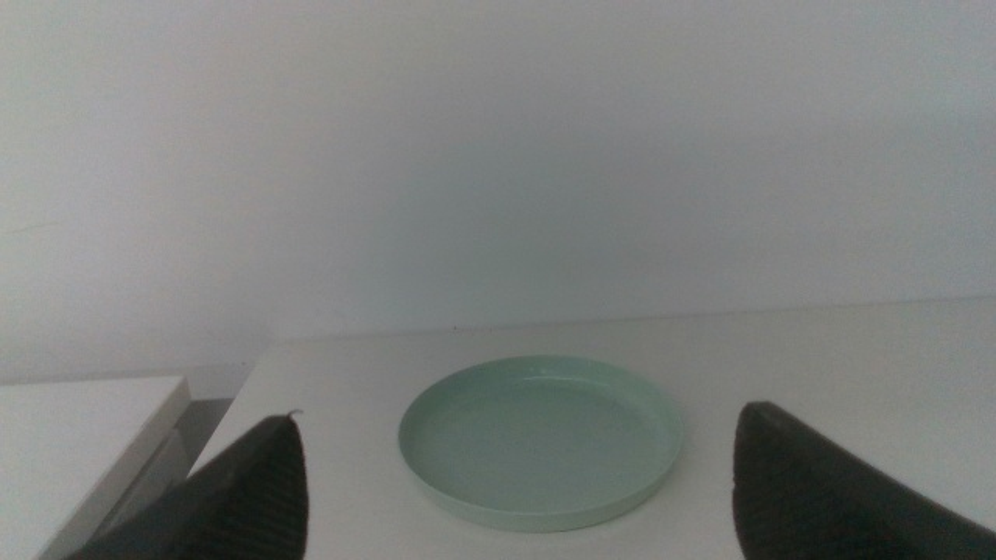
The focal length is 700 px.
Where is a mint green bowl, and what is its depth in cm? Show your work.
Position in the image: (540, 434)
Edge pixels: (400, 444), (680, 444)
Size in pixels = 680 - 400 = 280 px
Real size: about 18.1 cm
Distance from the camera = focal length * real size / size in pixels = 700 * 18.1 / 280 = 45.3 cm
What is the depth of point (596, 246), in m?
0.629
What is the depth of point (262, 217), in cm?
60.7
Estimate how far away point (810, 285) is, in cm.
65.2
